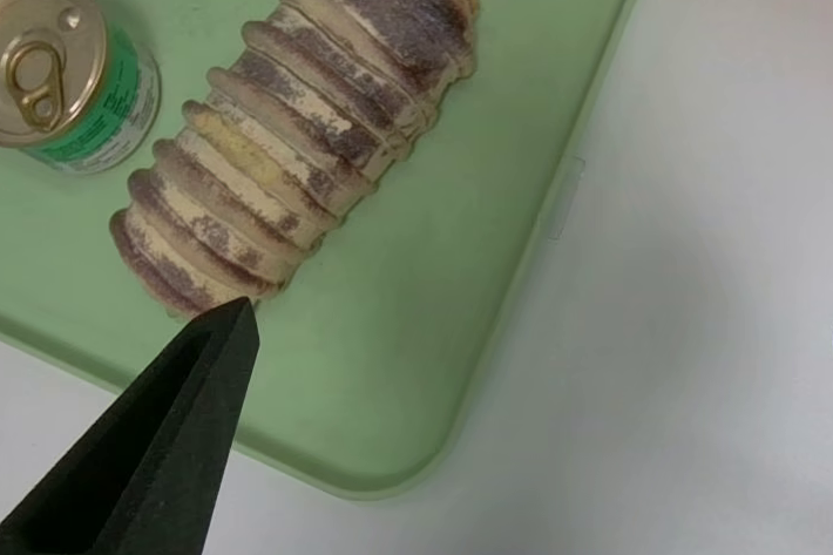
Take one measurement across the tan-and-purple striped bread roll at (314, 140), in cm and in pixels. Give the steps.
Real span ≈ 6.1 cm
Edge pixels: (229, 67), (372, 190)
Span in the image = √((372 − 229)² + (190 − 67)²) = 189 px
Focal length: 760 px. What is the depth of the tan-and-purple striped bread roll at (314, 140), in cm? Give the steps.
Depth = focal length × real span ÷ span in the image = 760 × 6.1 ÷ 189 = 24.5 cm
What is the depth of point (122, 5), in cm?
31.2
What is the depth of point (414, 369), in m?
0.269
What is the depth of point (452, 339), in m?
0.268
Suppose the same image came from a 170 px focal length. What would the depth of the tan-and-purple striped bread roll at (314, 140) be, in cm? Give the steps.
Depth = focal length × real span ÷ span in the image = 170 × 6.1 ÷ 189 = 5.5 cm
